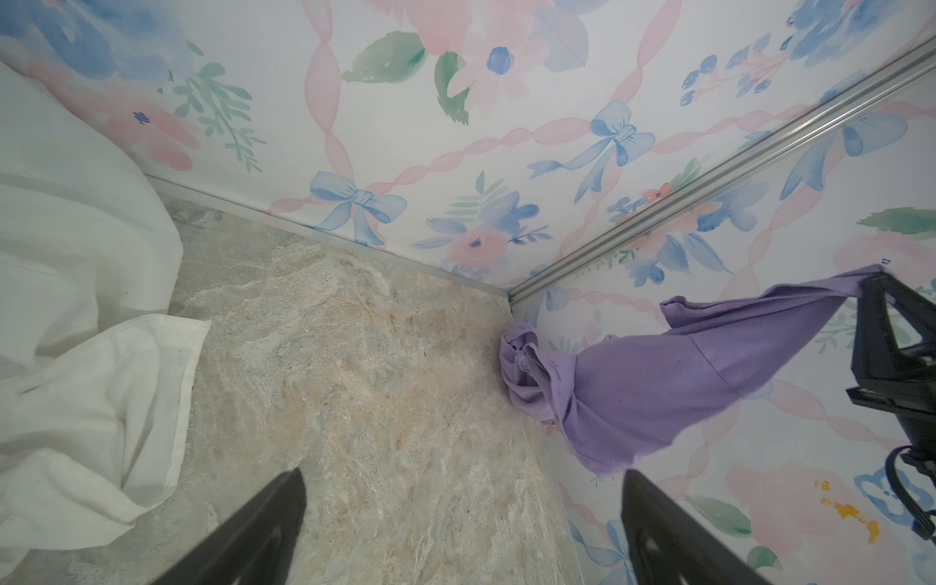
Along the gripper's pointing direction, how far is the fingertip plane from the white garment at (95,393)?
130 millimetres
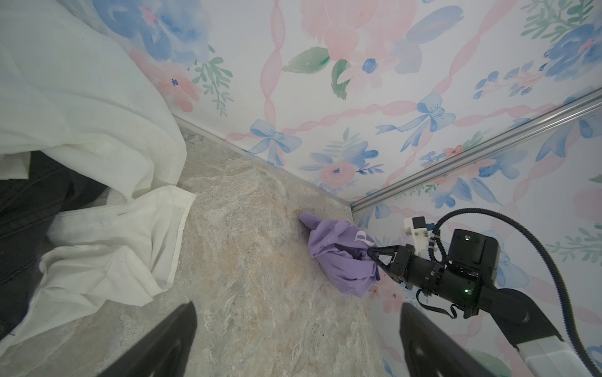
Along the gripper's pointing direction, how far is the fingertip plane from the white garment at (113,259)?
123 millimetres
